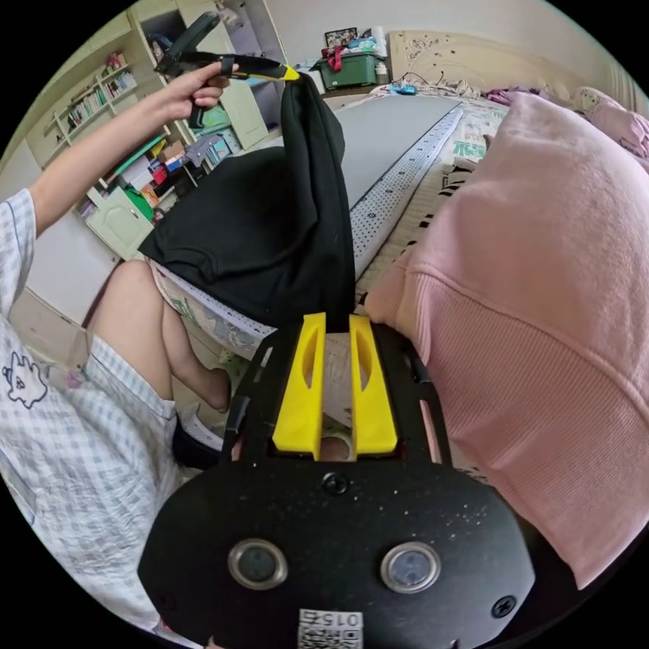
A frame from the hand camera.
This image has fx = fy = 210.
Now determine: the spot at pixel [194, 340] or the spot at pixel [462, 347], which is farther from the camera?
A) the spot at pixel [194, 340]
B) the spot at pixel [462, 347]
A)
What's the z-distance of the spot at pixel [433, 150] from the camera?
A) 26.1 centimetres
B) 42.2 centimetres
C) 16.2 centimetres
B)
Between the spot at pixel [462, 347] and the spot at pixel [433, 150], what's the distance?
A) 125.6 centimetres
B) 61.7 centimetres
B)
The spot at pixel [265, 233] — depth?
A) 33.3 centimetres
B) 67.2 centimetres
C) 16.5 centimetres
A)
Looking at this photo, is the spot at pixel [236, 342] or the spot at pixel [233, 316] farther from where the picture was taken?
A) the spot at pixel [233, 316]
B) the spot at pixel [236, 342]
B)
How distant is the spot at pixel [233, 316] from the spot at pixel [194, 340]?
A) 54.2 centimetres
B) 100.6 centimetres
B)
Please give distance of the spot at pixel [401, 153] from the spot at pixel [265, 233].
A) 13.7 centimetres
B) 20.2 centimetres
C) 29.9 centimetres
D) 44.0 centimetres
D)
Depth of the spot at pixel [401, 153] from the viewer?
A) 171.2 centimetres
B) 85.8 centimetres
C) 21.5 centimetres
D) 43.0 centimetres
D)
